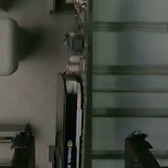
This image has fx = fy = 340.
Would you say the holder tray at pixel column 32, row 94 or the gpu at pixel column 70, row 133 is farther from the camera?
The holder tray is further away.
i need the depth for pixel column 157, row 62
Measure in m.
0.318 m, roughly.
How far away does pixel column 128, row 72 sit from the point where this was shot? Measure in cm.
Roughly 31.8 cm from the viewpoint.
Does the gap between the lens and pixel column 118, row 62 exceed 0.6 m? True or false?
False.
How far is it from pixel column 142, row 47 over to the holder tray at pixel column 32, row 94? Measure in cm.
Looks like 10.9 cm.
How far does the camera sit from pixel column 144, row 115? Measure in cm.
Its depth is about 32.5 cm.
